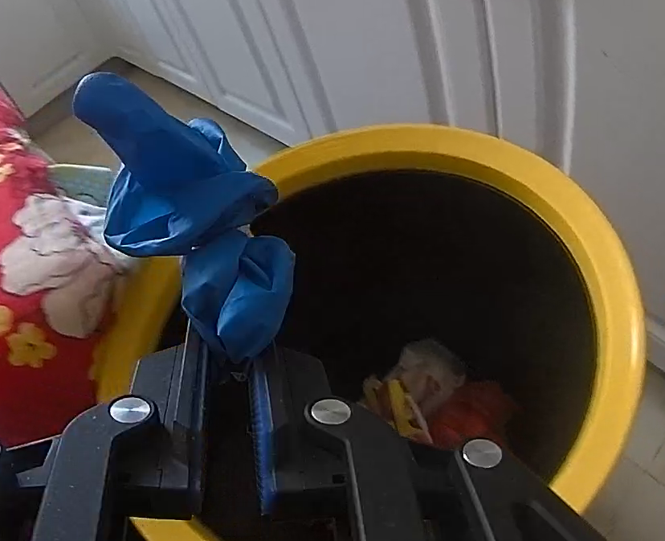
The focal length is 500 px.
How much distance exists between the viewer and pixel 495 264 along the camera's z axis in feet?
1.023

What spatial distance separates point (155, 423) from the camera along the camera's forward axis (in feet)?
0.256

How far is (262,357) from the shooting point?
101mm

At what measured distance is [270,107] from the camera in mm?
925

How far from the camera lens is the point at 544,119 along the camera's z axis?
1.448ft

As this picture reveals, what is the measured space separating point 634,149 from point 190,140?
1.385 ft

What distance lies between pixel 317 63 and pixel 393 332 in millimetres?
447

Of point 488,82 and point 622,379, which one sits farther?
point 488,82

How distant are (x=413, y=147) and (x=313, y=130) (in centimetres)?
59.2

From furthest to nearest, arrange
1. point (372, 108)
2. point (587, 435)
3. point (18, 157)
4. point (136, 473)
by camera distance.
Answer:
1. point (372, 108)
2. point (18, 157)
3. point (587, 435)
4. point (136, 473)

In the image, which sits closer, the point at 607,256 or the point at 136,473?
the point at 136,473

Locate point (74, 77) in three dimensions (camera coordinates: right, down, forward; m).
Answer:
(-0.954, -0.713, 1.556)

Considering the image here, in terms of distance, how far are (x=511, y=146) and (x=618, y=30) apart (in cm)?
17.2

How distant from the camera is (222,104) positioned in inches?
44.21

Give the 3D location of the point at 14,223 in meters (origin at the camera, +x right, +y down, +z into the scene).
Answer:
(-0.189, -0.023, 0.250)

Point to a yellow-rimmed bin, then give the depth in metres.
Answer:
(610, 244), 0.209 metres

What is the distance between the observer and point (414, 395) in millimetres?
395

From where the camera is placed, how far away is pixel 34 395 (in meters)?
0.211
